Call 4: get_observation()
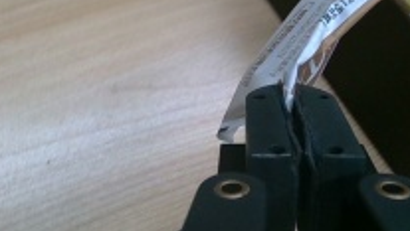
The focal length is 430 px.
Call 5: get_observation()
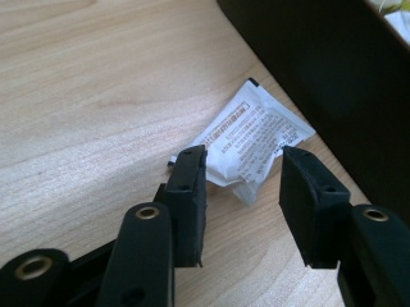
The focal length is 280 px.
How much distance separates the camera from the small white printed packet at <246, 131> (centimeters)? ~13.1 cm.
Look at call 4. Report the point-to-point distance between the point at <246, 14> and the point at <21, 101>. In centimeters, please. ~10.8 cm.
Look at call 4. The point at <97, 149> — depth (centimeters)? ~17.0 cm.
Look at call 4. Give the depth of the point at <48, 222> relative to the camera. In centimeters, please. ~15.7 cm.
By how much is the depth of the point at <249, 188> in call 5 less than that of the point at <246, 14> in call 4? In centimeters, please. 10.3 cm.
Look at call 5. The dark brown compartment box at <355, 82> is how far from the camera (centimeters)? ~11.5 cm.
